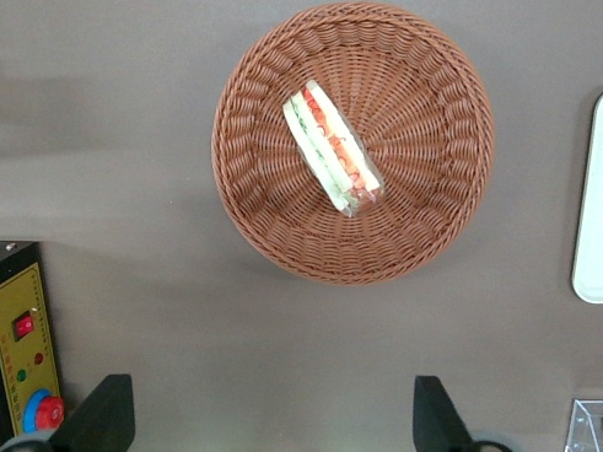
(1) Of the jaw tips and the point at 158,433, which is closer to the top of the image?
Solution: The jaw tips.
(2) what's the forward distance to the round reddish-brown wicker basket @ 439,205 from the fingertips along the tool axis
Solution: 15.1 in.
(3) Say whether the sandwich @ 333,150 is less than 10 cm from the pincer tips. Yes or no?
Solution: No.
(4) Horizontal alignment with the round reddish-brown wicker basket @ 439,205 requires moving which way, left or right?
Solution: Right.
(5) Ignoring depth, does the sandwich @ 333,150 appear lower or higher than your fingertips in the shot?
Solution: Higher.
